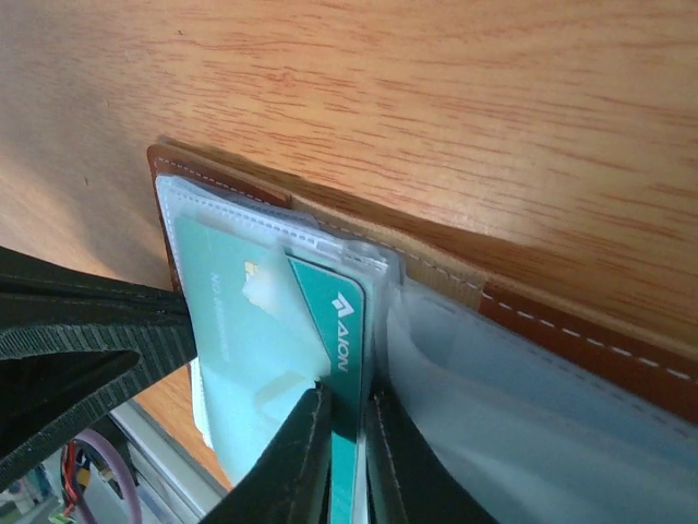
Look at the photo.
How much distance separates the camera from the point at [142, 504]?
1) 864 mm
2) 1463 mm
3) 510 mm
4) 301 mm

4)

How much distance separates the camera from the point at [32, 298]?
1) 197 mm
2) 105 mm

2)

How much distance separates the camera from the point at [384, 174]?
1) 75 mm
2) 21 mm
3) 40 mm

1)

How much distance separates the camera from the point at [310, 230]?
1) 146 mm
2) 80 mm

2)

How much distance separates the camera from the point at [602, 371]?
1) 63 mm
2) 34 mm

1)

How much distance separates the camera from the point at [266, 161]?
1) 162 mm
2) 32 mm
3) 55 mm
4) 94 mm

4)

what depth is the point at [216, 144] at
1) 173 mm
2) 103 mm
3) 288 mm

2)

